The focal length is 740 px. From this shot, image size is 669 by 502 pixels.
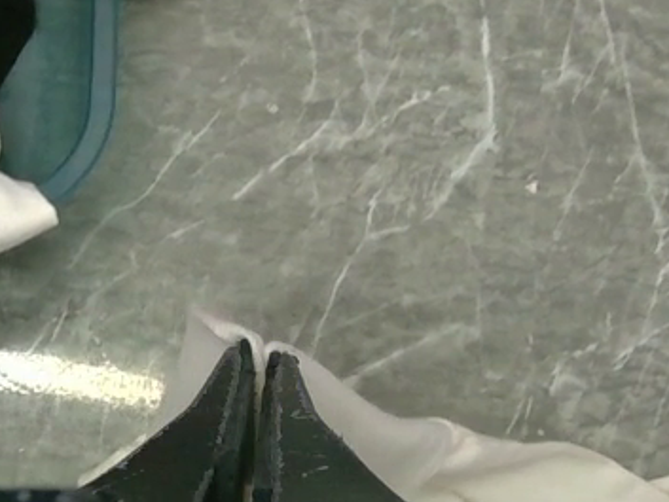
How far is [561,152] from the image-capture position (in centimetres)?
51.1

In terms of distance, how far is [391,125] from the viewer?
1.591ft

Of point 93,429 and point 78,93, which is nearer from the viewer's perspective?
point 93,429

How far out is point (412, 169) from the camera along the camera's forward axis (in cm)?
47.9

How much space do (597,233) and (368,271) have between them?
0.531 ft

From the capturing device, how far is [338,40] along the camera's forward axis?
1.626 feet

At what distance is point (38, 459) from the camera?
37.2 centimetres

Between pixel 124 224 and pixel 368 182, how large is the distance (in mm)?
152

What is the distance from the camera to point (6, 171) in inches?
16.37

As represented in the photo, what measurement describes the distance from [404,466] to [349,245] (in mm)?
138

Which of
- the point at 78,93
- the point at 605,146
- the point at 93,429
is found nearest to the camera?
the point at 93,429

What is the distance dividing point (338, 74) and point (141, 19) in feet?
0.425

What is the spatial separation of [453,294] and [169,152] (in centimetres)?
19.3

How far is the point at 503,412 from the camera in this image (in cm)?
44.2

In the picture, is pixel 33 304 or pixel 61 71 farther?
pixel 61 71

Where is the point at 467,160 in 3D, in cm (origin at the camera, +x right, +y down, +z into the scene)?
(8.6, -5.9, 49.1)

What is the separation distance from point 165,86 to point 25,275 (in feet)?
0.472

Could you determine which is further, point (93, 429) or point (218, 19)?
point (218, 19)

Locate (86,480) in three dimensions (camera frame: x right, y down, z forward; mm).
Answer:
(-129, 119, 374)

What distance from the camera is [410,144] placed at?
0.484 m

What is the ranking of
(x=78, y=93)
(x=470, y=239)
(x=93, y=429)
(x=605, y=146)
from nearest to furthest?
(x=93, y=429), (x=78, y=93), (x=470, y=239), (x=605, y=146)

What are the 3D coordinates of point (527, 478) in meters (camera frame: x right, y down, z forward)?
(0.102, 0.121, 0.394)

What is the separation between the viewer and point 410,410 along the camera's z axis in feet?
1.406
